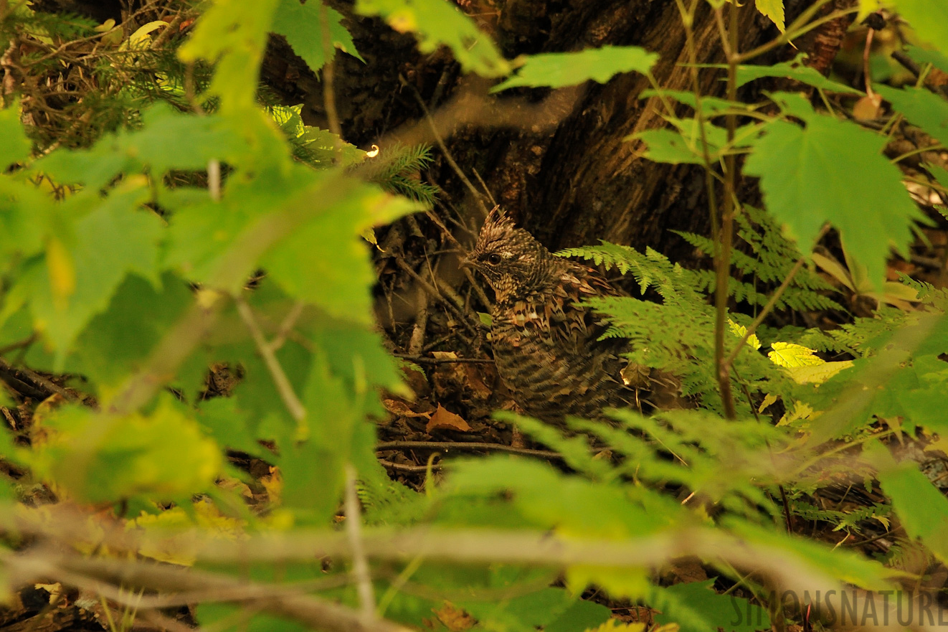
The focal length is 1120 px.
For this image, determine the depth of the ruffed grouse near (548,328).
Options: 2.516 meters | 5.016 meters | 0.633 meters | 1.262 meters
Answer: 1.262 meters
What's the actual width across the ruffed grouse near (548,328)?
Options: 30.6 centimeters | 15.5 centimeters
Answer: 15.5 centimeters
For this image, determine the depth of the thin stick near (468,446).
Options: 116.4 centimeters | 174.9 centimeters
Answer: 116.4 centimeters
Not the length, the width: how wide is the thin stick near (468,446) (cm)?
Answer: 0.6 centimeters
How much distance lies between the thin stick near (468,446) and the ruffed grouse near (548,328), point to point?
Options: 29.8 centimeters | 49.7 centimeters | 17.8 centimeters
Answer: 17.8 centimeters
